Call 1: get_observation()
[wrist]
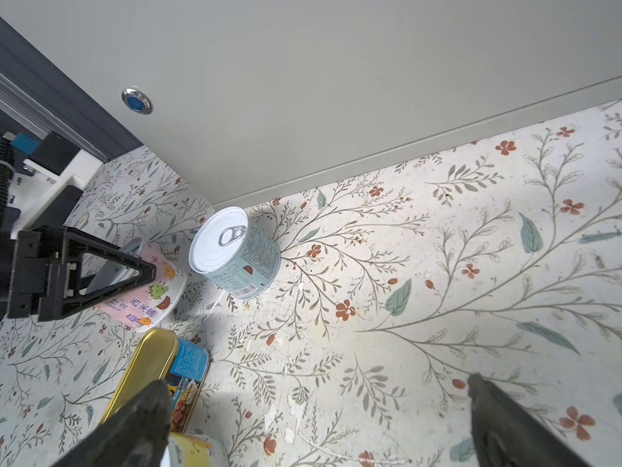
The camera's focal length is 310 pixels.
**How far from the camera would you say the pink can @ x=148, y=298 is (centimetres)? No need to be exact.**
31 cm.

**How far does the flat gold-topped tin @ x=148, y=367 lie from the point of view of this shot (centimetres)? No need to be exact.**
29 cm.

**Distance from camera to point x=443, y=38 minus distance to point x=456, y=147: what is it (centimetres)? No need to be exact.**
-8 cm.

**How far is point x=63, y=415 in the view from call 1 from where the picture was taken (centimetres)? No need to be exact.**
39 cm.

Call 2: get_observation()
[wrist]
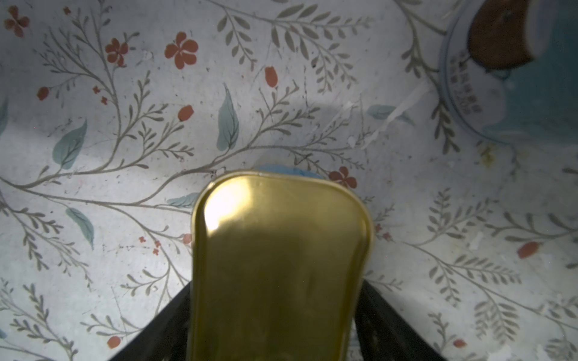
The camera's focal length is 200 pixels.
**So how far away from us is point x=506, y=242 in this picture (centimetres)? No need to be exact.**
11 cm.

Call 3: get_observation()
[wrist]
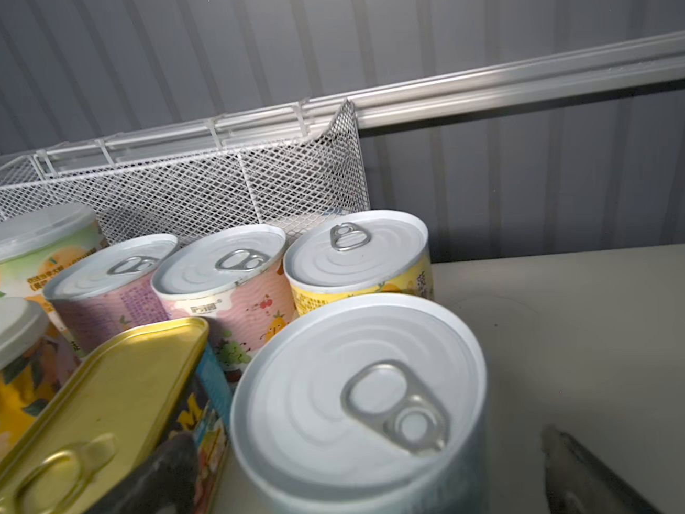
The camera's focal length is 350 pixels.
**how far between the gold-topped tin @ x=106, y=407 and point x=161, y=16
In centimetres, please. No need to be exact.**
36 cm.

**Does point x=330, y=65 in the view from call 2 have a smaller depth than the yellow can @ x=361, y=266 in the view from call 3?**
Yes.

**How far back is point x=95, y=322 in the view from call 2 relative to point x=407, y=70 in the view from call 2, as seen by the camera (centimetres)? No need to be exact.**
3 cm.

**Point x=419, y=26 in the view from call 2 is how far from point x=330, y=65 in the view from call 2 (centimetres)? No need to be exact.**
4 cm.

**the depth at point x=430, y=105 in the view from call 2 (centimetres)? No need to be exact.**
10 cm.

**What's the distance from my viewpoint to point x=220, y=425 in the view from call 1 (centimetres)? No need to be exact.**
28 cm.

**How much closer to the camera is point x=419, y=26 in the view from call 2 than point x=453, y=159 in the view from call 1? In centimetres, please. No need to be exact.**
21 cm.

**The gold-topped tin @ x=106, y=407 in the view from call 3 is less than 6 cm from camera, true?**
No.

